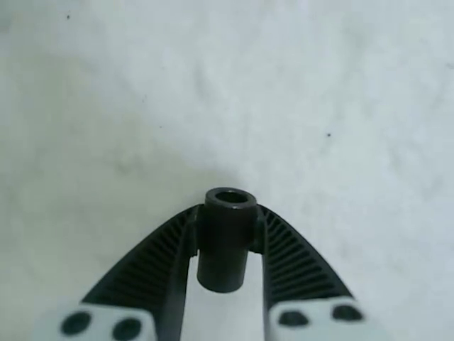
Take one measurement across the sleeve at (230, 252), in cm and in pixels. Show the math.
Real size ≈ 3.9 cm
Endpoints: (230, 188), (230, 292)
Size in pixels = 292 − 188 = 104 px
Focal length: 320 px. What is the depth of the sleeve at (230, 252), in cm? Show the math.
Distance = focal length × real size / size in pixels = 320 × 3.9 / 104 = 12.0 cm
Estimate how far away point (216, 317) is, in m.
0.147
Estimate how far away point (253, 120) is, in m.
0.125
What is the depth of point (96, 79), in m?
0.121
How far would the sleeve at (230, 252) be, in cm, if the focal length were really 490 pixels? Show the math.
Distance = focal length × real size / size in pixels = 490 × 3.9 / 104 = 18.4 cm
